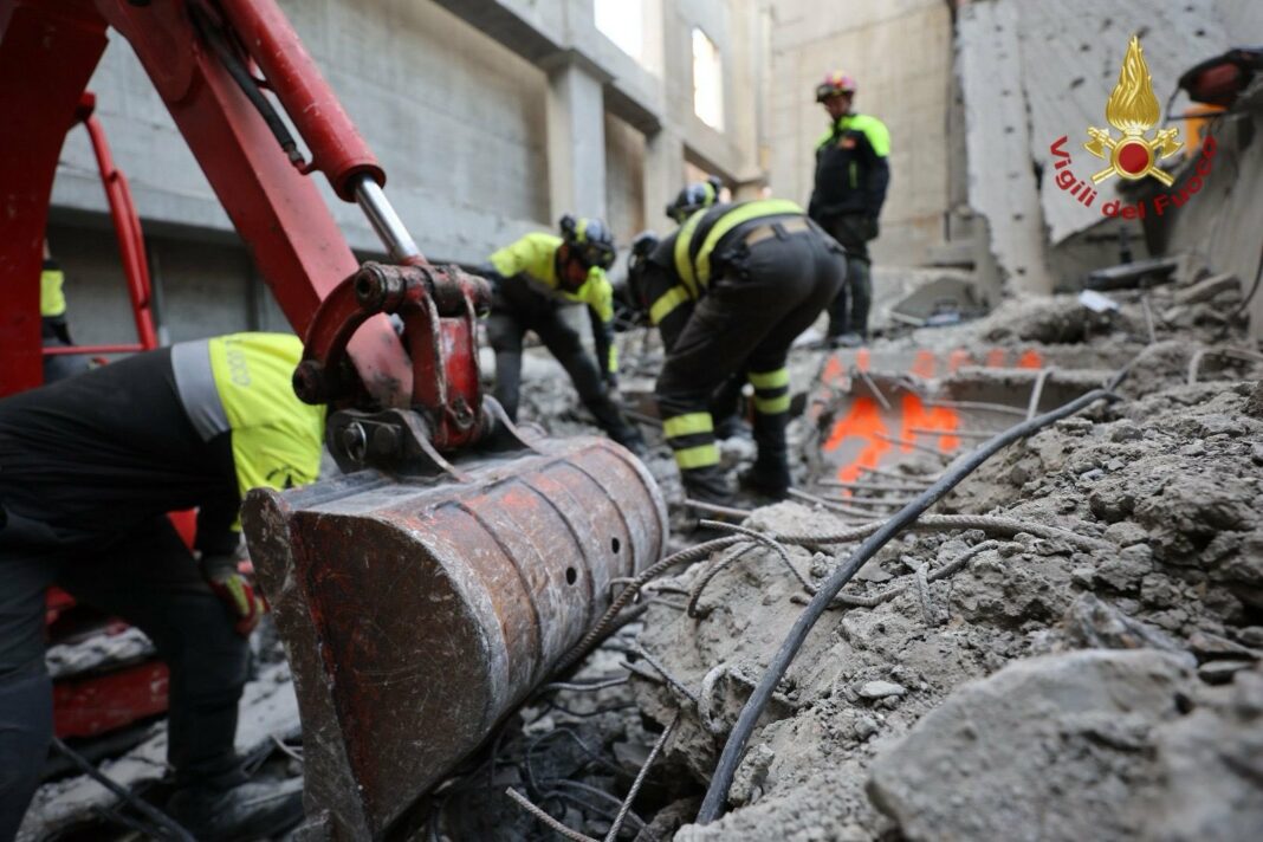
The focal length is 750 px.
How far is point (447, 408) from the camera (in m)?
1.34
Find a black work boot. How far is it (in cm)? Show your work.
Position in the image: (769, 457)
Edge pixels: (766, 497), (772, 415)
Apparent size = sqrt((772 - 766)^2 + (497 - 415)^2) = 82 px
True size: about 29.3 cm
Distance from the camera = focal length * true size / apparent size = 750 * 29.3 / 82 = 268.0 cm
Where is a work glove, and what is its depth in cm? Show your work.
Position in the image: (234, 591)
Edge pixels: (209, 556), (257, 626)
Apparent size = sqrt((257 - 209)^2 + (626 - 556)^2) = 85 px
True size: about 19.4 cm
Distance from the camera = focal length * true size / apparent size = 750 * 19.4 / 85 = 171.2 cm
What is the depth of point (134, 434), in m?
1.46
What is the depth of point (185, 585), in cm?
164.6
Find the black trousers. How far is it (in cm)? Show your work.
Position in the image: (746, 335)
Edge pixels: (675, 459), (813, 228)
Apparent size = sqrt((813 - 675)^2 + (459 - 228)^2) = 269 px
True size: about 83.7 cm
Distance from the camera = focal length * true size / apparent size = 750 * 83.7 / 269 = 233.4 cm
